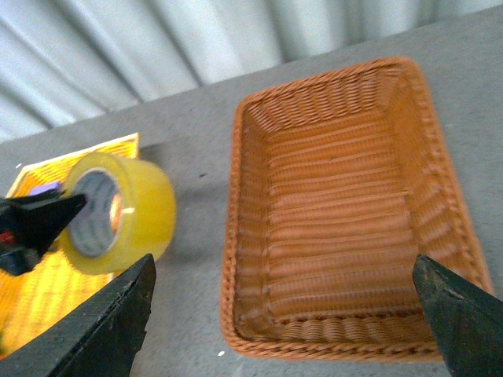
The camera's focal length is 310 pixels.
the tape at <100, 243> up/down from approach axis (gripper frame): 0.118 m down
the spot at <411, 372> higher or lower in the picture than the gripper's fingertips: Lower
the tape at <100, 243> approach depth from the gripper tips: 0.152 m
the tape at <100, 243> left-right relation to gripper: Left
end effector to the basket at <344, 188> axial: 0.271 m
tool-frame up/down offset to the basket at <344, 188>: 0.124 m down
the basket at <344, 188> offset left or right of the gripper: 0.108 m right
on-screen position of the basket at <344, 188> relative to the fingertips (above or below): Above
